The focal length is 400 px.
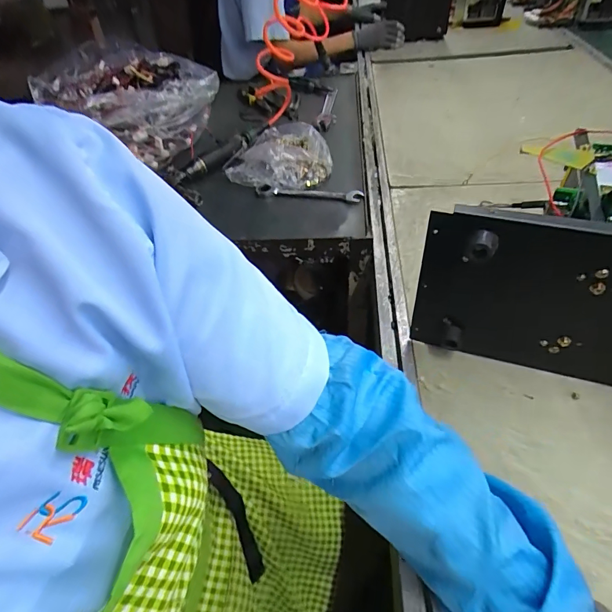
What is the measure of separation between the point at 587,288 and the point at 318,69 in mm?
1276

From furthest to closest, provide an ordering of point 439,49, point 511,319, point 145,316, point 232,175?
point 439,49, point 232,175, point 511,319, point 145,316

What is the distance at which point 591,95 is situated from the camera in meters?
0.87

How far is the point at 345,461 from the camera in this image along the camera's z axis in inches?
11.35

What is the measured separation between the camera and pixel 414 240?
668mm

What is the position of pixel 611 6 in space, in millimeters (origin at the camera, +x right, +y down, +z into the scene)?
(907, -890, 1179)

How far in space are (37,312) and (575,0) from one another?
166.9 cm

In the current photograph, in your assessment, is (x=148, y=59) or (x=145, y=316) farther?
(x=148, y=59)

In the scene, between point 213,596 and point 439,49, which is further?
point 439,49

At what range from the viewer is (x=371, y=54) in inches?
53.25

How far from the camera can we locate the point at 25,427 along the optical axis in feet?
0.53

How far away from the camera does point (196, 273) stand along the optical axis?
212 mm

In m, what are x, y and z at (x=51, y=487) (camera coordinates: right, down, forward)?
(-0.107, 0.077, 0.168)

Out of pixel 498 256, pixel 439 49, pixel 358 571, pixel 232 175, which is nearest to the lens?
pixel 498 256

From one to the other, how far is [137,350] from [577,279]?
0.38 meters

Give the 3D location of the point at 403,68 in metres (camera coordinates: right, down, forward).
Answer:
(0.313, -0.762, 1.273)

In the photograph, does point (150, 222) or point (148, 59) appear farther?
point (148, 59)

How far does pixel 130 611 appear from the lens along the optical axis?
204mm

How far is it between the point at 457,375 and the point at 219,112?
36.57 inches

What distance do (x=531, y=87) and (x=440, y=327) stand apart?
808 millimetres

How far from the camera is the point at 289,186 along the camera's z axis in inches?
30.23

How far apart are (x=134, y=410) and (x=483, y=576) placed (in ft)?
0.81

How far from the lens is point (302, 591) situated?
20.50 inches
